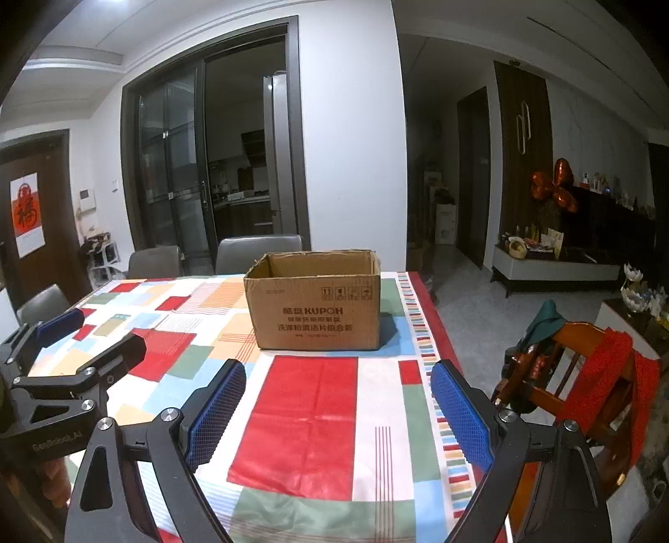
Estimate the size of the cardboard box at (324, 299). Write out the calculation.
Real size ≈ 23.1 cm
Edges: (247, 301), (379, 299)
Apparent size = √((379 - 247)² + (301 - 299)²) = 132 px
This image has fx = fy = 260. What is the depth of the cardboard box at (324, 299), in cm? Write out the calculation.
Depth = focal length × real size / apparent size = 260 × 23.1 / 132 = 45.5 cm
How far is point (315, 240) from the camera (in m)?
1.600
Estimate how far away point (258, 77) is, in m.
2.383
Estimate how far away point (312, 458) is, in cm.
27.9
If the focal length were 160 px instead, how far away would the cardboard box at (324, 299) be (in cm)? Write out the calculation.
Depth = focal length × real size / apparent size = 160 × 23.1 / 132 = 28.0 cm
